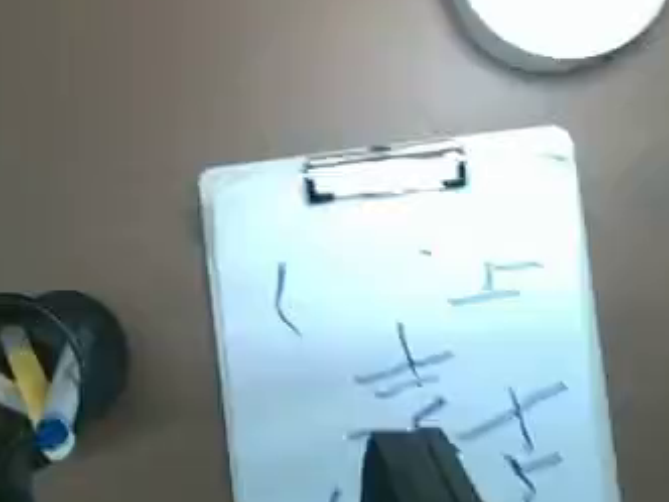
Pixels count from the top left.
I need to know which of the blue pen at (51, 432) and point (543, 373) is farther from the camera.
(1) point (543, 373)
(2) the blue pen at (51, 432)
(1)
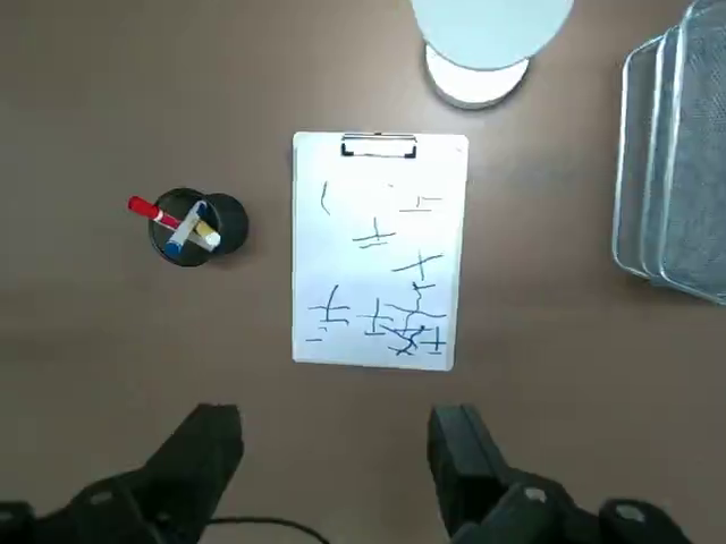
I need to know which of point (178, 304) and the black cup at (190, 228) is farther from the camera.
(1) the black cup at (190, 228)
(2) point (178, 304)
(2)
